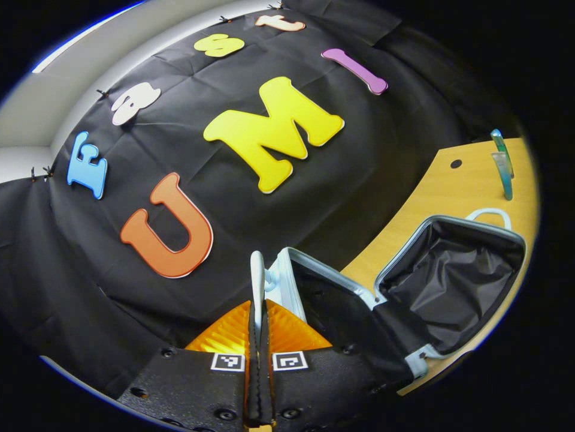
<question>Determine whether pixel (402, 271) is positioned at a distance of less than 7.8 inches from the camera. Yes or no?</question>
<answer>no</answer>
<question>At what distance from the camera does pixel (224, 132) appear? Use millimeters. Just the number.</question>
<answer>462</answer>
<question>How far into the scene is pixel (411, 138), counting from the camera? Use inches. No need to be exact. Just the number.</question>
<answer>22</answer>
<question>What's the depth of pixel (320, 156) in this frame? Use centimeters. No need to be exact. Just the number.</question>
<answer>51</answer>
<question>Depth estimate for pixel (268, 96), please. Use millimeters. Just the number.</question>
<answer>467</answer>
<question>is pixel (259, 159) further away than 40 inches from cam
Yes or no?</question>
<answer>no</answer>
